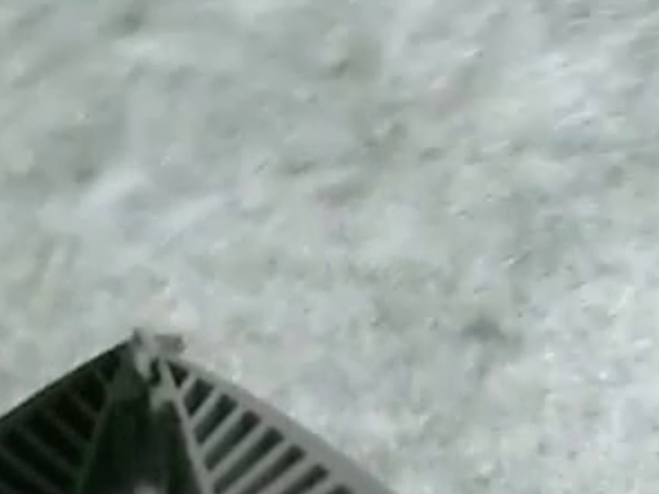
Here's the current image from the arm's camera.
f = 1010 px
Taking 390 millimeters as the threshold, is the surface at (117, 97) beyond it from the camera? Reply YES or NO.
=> NO
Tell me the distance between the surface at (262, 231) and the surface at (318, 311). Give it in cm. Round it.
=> Roughly 2 centimeters
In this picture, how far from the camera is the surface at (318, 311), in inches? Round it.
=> Roughly 8 inches
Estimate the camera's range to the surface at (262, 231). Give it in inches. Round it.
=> Roughly 8 inches
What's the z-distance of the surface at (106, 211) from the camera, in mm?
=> Roughly 191 millimeters
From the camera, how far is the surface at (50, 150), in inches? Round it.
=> Roughly 7 inches
